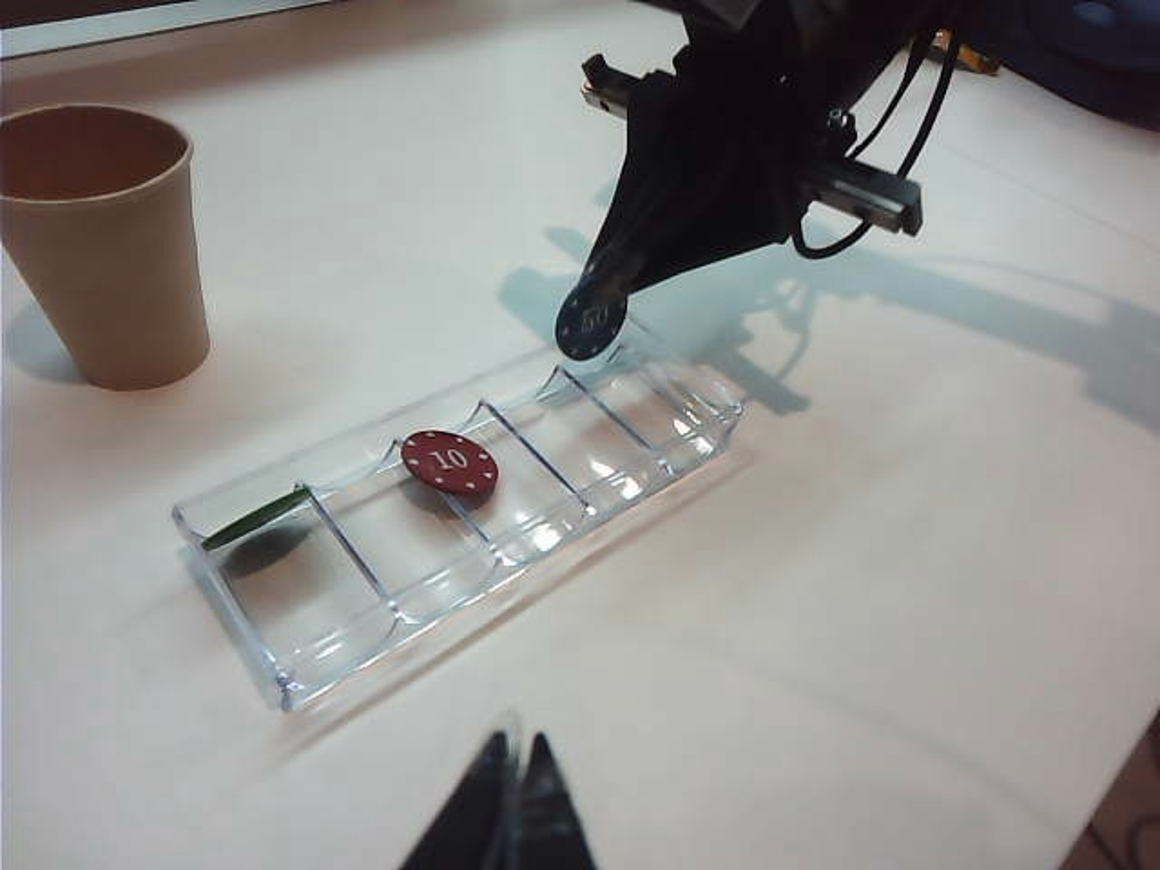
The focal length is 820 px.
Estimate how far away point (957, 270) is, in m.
0.480
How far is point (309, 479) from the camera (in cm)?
31.8
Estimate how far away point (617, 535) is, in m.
0.316
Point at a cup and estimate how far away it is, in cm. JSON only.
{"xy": [98, 236], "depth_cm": 28.5}
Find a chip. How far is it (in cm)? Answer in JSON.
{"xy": [591, 323], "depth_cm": 34.9}
